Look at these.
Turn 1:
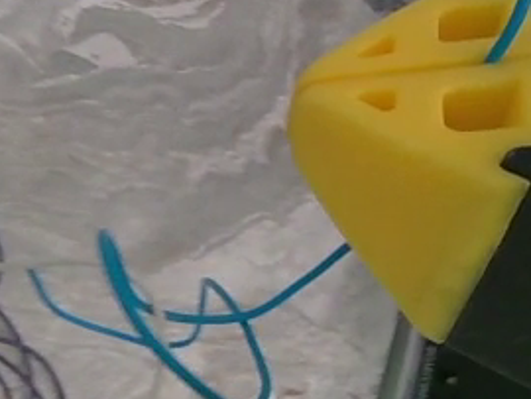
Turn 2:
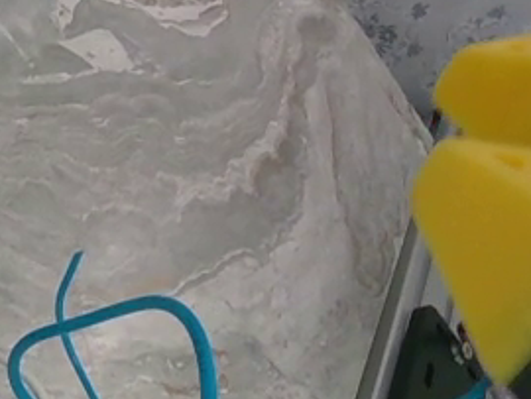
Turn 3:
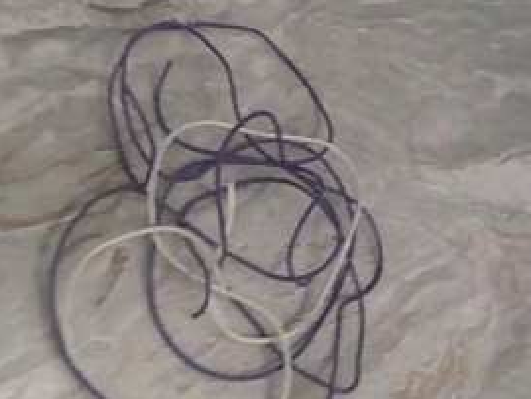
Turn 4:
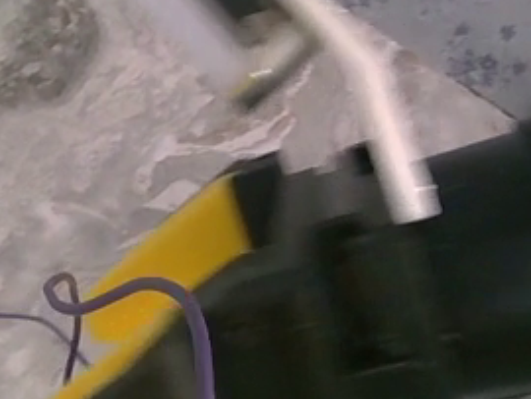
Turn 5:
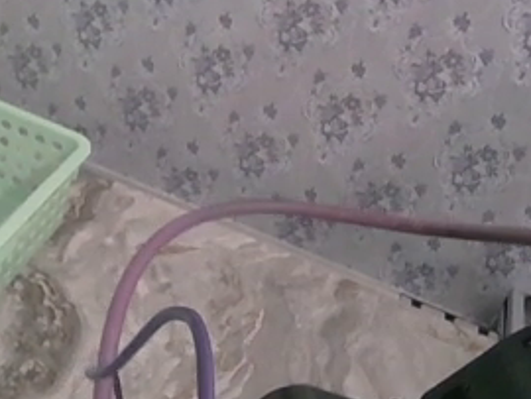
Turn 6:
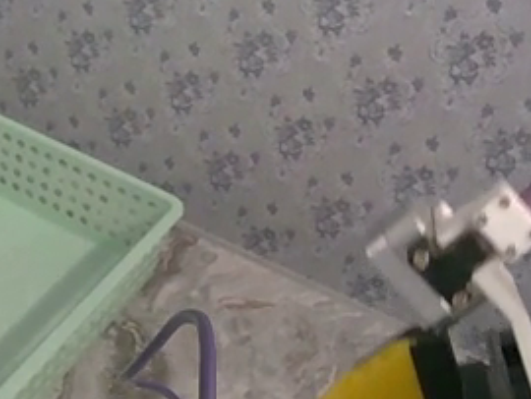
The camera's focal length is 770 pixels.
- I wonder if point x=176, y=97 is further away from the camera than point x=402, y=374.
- yes
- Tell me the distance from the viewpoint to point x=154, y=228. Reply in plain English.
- Estimated at 588 mm.
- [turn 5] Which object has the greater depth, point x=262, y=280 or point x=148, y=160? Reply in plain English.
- Point x=148, y=160 is deeper.
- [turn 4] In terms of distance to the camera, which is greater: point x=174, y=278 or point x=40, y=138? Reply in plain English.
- Point x=40, y=138.
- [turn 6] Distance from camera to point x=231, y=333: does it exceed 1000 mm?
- no
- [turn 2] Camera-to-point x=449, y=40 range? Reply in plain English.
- Roughly 584 mm from the viewpoint.
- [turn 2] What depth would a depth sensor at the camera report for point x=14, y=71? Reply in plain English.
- Maybe 274 mm.
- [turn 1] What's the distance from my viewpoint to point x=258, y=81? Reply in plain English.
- It's about 419 mm away.
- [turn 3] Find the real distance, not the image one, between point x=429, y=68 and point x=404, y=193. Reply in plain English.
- approx 75 mm
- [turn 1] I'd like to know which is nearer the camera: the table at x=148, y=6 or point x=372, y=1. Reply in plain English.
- I'd say the table at x=148, y=6.
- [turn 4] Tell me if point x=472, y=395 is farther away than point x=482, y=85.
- no
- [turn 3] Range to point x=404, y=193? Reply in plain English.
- Somewhere near 338 mm.
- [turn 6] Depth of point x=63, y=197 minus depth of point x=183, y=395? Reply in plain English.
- About 89 mm further away.
